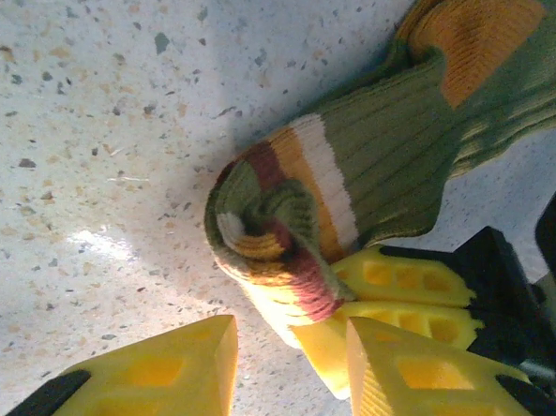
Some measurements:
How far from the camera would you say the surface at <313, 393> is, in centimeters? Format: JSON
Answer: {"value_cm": 25.2}
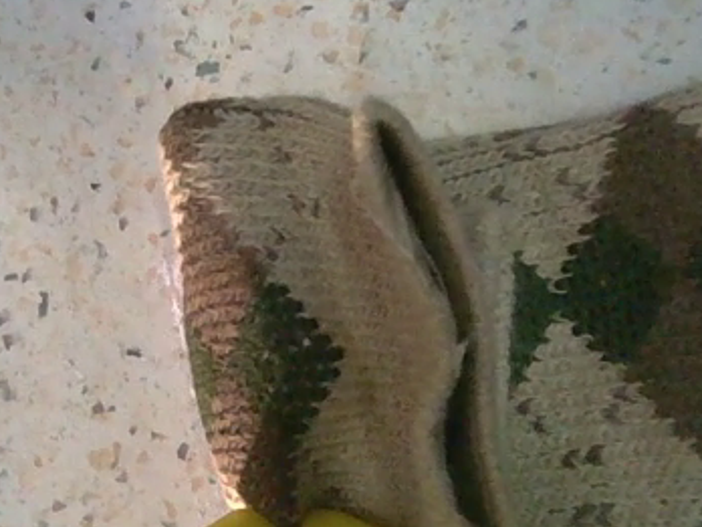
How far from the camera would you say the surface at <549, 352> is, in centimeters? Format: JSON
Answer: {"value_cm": 8.9}
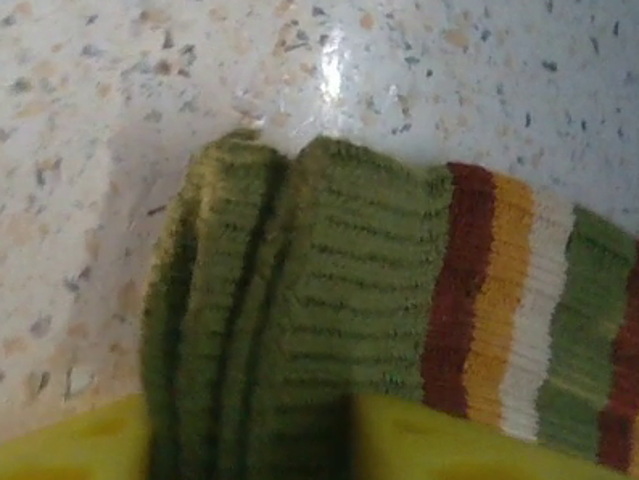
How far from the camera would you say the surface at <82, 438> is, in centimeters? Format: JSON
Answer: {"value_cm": 7.5}
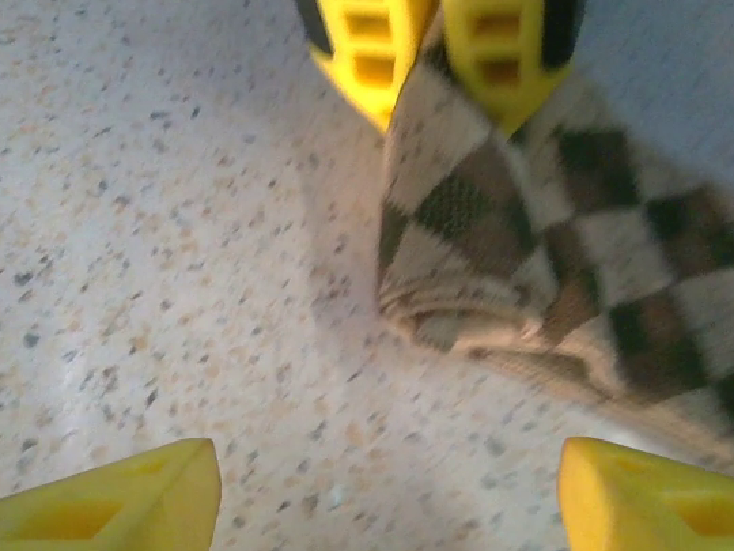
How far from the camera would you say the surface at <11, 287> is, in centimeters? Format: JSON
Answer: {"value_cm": 13.2}
